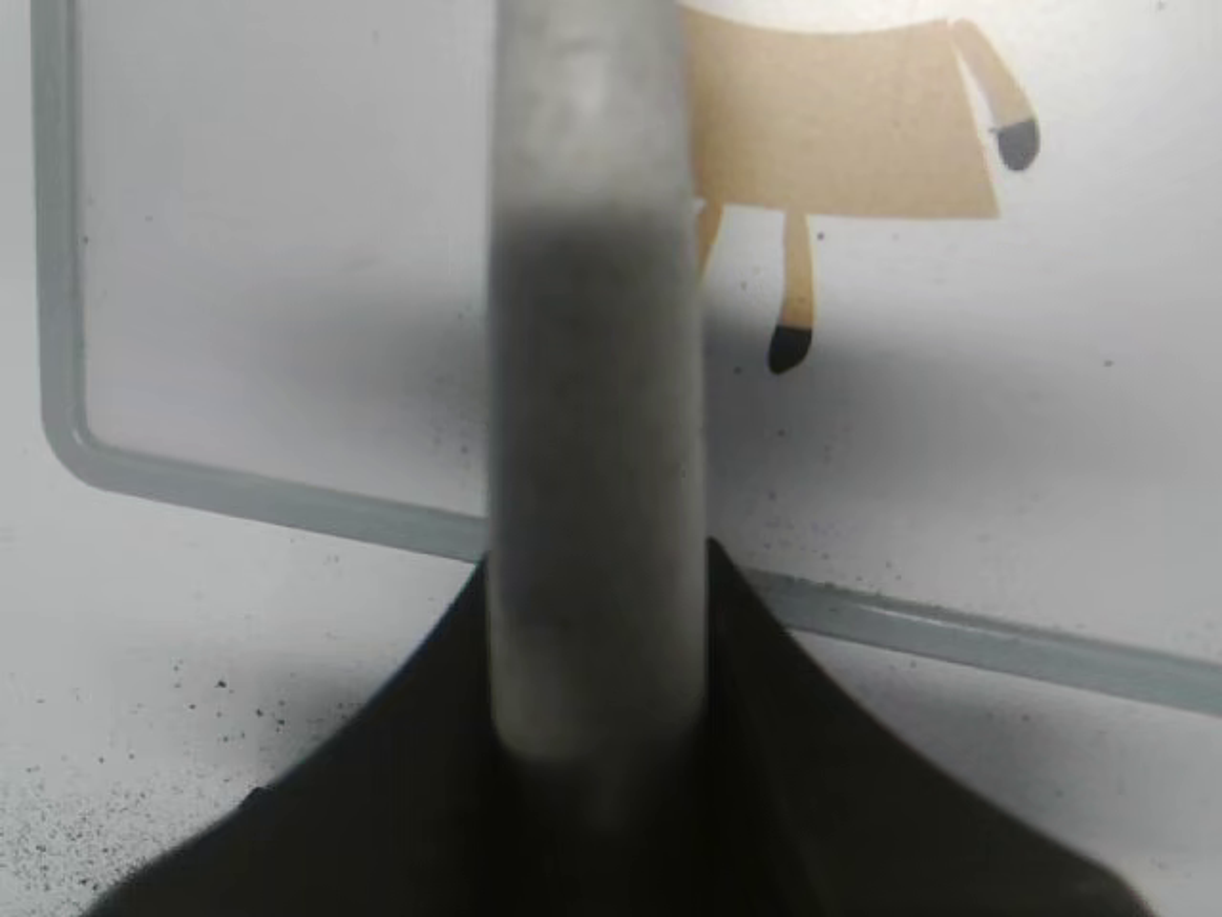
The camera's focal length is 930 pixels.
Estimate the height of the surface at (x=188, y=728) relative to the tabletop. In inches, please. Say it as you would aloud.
zero inches
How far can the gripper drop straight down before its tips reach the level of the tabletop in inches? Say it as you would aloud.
one inch
